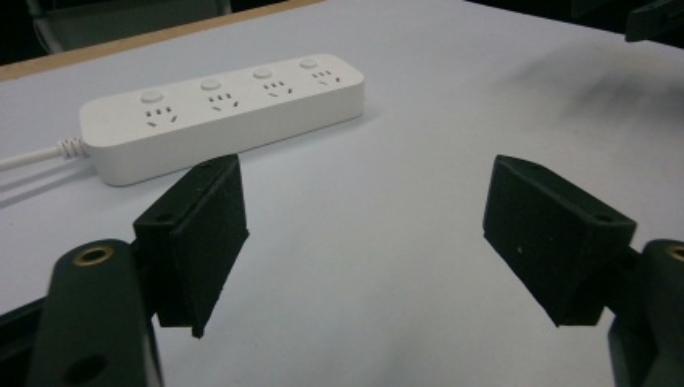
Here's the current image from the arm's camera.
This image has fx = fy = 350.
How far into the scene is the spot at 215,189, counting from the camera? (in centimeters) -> 8.9 centimeters
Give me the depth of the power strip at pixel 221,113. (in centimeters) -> 23.9 centimeters
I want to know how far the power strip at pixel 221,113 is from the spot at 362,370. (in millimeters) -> 183 millimeters
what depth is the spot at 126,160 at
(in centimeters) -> 21.8 centimeters
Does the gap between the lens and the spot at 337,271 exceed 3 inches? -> Yes
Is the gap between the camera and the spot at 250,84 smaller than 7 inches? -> No
